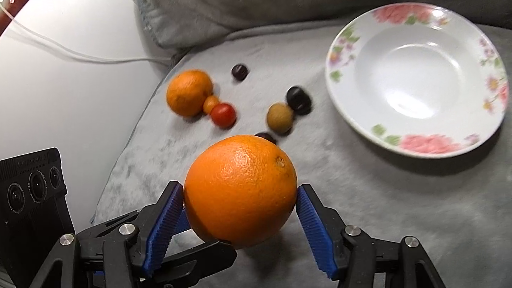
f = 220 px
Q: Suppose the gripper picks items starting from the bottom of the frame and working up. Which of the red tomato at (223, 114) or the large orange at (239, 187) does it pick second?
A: The red tomato.
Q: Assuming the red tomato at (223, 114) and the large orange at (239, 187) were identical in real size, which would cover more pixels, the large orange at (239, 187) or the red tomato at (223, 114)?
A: The large orange.
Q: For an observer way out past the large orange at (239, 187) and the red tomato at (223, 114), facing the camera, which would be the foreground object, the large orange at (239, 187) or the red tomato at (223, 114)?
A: The red tomato.
